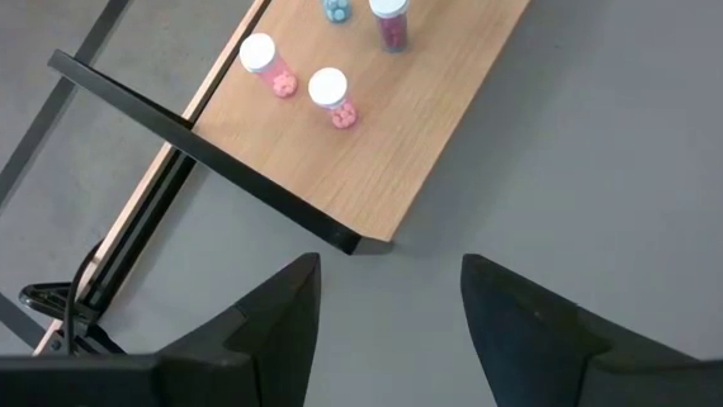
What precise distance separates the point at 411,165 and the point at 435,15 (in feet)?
0.42

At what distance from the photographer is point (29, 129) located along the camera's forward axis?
4.338 feet

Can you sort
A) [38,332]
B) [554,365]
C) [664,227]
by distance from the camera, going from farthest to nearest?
[38,332] → [664,227] → [554,365]

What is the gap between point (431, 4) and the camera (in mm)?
340

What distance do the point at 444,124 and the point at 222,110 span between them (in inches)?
7.39

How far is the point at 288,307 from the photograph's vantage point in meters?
0.07

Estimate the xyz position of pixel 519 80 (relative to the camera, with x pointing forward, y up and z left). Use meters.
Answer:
(0.364, 0.109, -0.140)

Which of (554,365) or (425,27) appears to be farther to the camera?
(425,27)

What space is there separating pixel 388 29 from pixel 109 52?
4.592ft

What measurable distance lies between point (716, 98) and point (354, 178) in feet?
1.01

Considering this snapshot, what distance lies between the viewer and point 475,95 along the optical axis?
0.33 meters

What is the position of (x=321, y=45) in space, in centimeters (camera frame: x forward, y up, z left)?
(34.8, 13.5, 3.4)

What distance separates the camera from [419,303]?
34.9cm

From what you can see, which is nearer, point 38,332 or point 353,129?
point 353,129

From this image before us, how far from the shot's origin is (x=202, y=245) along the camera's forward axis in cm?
38.0

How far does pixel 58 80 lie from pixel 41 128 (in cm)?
17.1

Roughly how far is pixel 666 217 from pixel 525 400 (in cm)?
33.8

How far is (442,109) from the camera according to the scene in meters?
0.33

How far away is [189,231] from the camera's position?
15.09 inches

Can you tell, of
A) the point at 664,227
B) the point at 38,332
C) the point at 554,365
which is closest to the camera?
the point at 554,365

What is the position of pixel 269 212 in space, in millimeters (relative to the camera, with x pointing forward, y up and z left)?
(375, -8, 84)

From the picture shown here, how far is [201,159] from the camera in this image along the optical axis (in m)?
0.20

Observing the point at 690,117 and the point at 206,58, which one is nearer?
the point at 690,117
